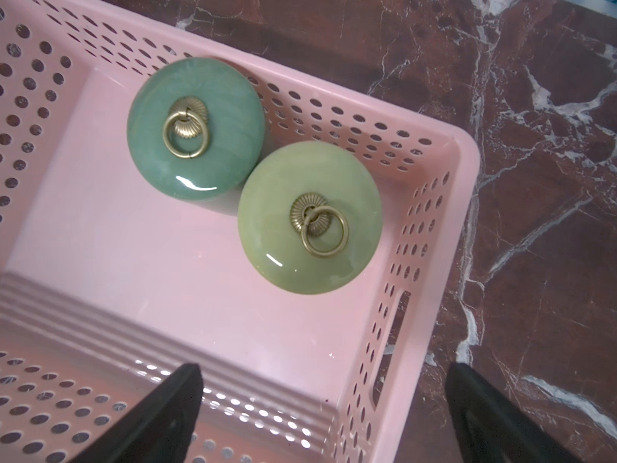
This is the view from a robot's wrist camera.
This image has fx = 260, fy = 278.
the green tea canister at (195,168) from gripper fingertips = 11.7 cm
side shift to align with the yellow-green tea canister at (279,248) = left by 2.3 cm
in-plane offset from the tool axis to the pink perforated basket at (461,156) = right by 7.9 cm / up by 5.5 cm
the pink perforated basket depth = 15.1 cm
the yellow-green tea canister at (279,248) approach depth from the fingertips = 5.4 cm
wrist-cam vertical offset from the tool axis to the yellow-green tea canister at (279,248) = up by 1.9 cm
